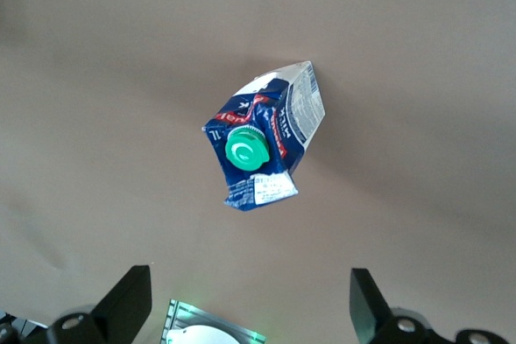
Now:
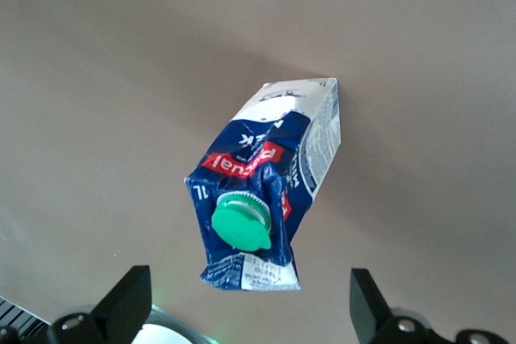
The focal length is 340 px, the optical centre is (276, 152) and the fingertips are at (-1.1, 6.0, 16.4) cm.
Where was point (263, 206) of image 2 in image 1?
[259, 133]
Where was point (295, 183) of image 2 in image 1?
[287, 134]
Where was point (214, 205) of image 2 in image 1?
[225, 141]
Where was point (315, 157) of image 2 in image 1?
[302, 119]
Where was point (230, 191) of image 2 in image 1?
[235, 127]
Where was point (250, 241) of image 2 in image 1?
[255, 160]
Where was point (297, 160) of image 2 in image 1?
[285, 117]
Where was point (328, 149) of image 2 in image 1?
[313, 115]
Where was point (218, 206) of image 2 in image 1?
[228, 139]
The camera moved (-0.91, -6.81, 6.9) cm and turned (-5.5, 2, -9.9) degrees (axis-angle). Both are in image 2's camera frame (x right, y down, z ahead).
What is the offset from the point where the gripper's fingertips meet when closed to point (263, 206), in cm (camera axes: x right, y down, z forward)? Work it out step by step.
Same point in image 1: (259, 133)
Lens distortion: small
With the camera's turn undone = (259, 133) rotated by (5.5, -2, 9.9) degrees = (253, 96)
Shift in y = 96 - 206 = -110 px
Pixels from centre = 96 - 152 = -56 px
Depth = (focal length * move down - pixels from centre * move ahead) / shift = (340 * (-6.81) - (-56) * 6.9) / (-110) = (-2315.4 - (-386.4)) / (-110) = -1929 / (-110) = 17.5 cm
Right of the camera = (x - centre x) * depth / focal length = (263 - 276) * 17.5 / 340 = -0.7 cm
Down from the camera = (y - centre y) * depth / focal length = (206 - 152) * 17.5 / 340 = 2.8 cm
From the fingertips = (right, down, depth) - fingertips = (-0.7, 2.8, 17.5) - (-1.1, 6.0, 16.4) = (0.4, -3.2, 1.1) cm
Between the fingers? no
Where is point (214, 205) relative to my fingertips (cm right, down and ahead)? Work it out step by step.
Same point in image 1: (225, 141)
Lens distortion: small
With the camera's turn undone = (225, 141) rotated by (5.5, -2, 9.9) degrees = (218, 98)
Shift in y = 98 - 205 = -107 px
Pixels from centre = 98 - 152 = -54 px
Depth = (focal length * move down - pixels from centre * move ahead) / shift = (340 * (-6.81) - (-54) * 6.9) / (-107) = (-2315.4 - (-372.6)) / (-107) = -1942.8 / (-107) = 18.2 cm
Right of the camera = (x - centre x) * depth / focal length = (214 - 276) * 18.2 / 340 = -3.3 cm
Down from the camera = (y - centre y) * depth / focal length = (205 - 152) * 18.2 / 340 = 2.8 cm
From the fingertips = (right, down, depth) - fingertips = (-3.3, 2.8, 18.2) - (-1.1, 6.0, 16.4) = (-2.2, -3.2, 1.8) cm
Between the fingers? no
